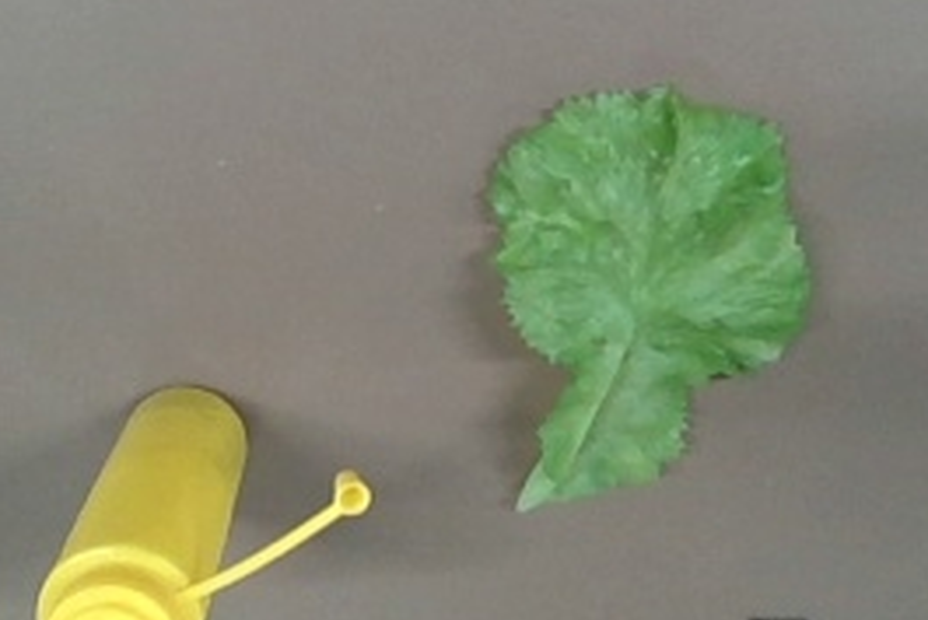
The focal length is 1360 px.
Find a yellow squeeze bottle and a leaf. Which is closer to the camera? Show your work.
Yellow squeeze bottle: at (134, 579), depth ≈ 38.2 cm
Leaf: at (646, 257), depth ≈ 50.1 cm
Compare the depths: 38.2 < 50.1
Answer: yellow squeeze bottle
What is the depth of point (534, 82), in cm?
50.0
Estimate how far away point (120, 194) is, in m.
0.506
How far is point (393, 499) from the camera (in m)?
0.530
